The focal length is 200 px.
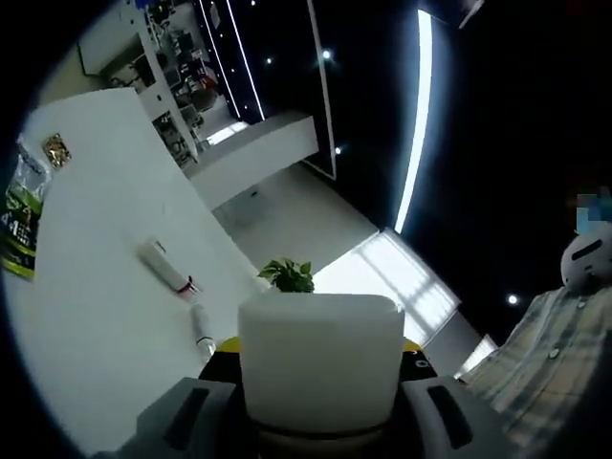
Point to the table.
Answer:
(86, 316)

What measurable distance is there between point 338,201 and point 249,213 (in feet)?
5.265

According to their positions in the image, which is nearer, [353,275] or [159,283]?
[159,283]

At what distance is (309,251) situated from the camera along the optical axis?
2.961m

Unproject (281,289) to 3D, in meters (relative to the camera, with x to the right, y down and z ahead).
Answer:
(-0.205, 0.290, 1.187)

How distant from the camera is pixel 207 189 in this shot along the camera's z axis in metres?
2.547

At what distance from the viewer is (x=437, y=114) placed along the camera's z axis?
1434 mm

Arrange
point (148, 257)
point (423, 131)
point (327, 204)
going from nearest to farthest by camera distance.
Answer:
point (148, 257) < point (423, 131) < point (327, 204)

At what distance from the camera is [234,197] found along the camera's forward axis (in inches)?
145.59

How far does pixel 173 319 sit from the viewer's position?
0.869ft

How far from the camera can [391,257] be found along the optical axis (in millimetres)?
2811

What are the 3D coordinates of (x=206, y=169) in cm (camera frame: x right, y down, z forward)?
(-149.4, -97.8, 234.3)

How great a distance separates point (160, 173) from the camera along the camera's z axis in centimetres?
53.5

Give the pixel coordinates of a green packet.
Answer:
[19,225]

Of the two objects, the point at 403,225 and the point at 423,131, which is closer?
the point at 423,131

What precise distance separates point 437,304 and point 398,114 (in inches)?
99.27

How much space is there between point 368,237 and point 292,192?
1.620 metres

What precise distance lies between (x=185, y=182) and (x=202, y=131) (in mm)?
5232

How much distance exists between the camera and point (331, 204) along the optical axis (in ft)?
11.198
